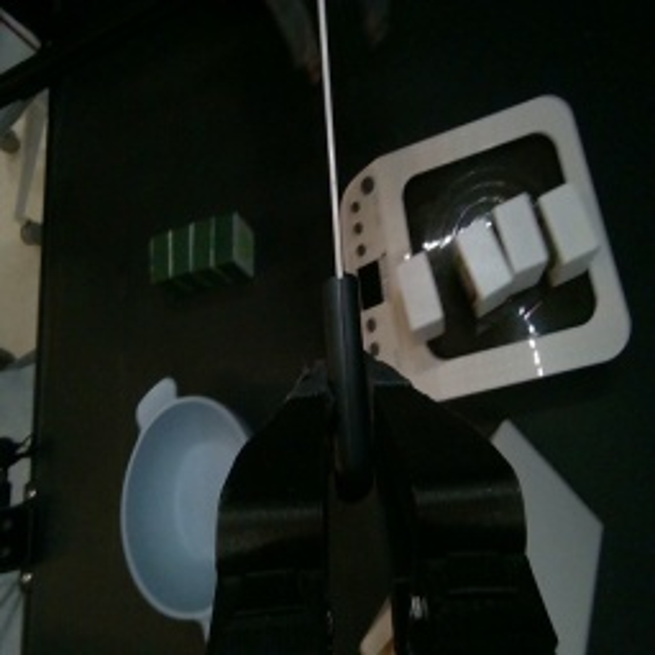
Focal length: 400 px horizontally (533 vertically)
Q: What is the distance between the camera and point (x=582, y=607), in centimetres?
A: 26.3 centimetres
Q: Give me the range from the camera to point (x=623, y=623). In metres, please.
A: 0.261 metres
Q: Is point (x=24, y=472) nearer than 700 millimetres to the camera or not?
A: yep
